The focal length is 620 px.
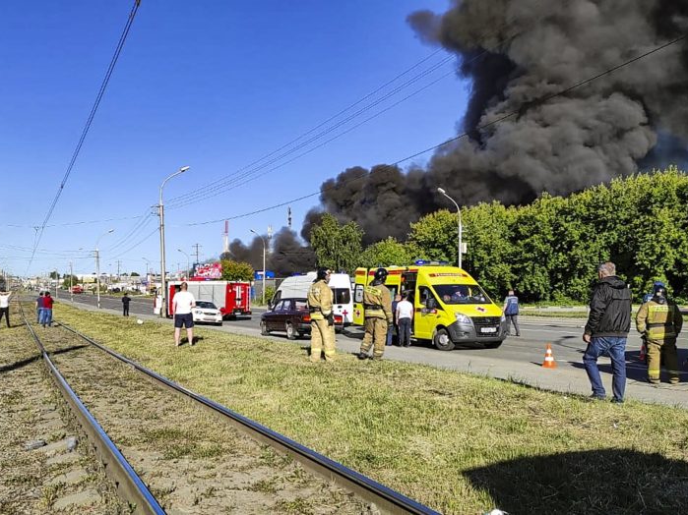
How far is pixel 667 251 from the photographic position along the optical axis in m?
40.6

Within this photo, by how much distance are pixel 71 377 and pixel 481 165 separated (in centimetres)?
6327

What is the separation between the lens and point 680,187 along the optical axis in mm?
41223

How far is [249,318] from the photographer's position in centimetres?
3862

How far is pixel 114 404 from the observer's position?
8.41 meters

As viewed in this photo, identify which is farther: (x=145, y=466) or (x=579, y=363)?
(x=579, y=363)

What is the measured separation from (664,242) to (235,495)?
139 feet

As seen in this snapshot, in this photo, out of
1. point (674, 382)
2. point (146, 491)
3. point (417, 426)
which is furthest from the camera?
point (674, 382)

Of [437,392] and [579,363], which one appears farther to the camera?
[579,363]

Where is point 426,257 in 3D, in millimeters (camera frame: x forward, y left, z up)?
(58938, -7880, -48)

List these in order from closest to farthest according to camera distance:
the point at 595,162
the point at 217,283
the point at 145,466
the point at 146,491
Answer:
the point at 146,491
the point at 145,466
the point at 217,283
the point at 595,162

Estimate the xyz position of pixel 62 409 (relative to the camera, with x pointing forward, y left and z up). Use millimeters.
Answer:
(8030, 3647, -1970)

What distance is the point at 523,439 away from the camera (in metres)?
5.87

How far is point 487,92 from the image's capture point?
259 feet

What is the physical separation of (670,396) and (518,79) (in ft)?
211

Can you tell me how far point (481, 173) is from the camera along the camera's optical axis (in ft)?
230

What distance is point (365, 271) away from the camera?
2040cm

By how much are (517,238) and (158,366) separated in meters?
45.1

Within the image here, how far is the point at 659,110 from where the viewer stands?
6549 cm

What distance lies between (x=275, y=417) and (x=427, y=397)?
204 cm

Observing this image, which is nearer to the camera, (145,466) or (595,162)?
(145,466)

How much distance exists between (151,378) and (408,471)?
6.59 m

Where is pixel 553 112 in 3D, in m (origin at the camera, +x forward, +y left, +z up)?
(66.22, -22.47, 15.56)
